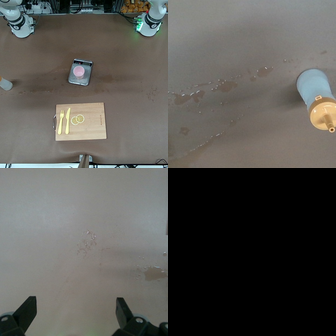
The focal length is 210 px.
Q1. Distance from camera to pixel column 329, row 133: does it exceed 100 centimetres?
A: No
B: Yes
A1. A

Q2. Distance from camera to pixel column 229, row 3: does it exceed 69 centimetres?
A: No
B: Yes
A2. A

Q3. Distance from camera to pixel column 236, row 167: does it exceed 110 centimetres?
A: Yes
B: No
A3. B

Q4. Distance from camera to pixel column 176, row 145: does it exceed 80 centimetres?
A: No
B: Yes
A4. A

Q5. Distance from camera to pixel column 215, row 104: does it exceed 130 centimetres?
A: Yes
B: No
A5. B

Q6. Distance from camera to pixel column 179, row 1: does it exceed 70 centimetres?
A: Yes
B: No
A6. B

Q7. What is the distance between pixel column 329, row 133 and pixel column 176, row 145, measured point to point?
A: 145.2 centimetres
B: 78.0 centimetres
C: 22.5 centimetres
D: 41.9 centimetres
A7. D

